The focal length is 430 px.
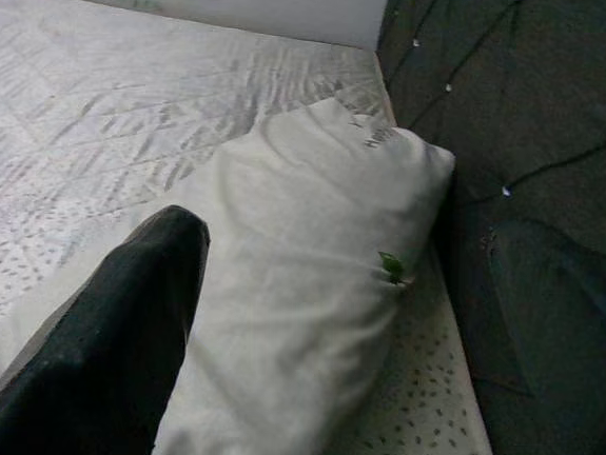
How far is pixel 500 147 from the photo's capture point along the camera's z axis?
1.733 ft

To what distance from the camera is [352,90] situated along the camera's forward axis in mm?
1102

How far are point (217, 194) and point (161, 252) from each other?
1.313ft

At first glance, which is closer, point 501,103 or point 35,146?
point 501,103

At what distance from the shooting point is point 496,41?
560 millimetres

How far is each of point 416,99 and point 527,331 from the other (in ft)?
2.810

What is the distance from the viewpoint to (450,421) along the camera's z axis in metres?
0.477

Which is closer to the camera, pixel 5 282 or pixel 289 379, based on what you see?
pixel 289 379

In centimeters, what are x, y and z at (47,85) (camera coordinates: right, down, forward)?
(-52.7, -29.4, 89.4)

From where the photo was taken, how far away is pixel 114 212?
0.650 meters

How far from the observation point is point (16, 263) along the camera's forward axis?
0.555 m

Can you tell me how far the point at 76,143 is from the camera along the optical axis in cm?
76.3

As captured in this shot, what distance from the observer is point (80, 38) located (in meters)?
1.101

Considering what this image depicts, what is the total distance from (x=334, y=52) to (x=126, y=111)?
68.2 cm

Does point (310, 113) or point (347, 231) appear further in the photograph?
point (310, 113)

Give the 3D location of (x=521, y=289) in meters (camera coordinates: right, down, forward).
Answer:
(0.045, 0.013, 0.088)

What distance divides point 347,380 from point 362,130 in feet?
1.225

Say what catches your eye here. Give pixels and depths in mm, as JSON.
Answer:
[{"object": "pillow", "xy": [294, 282], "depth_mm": 393}]
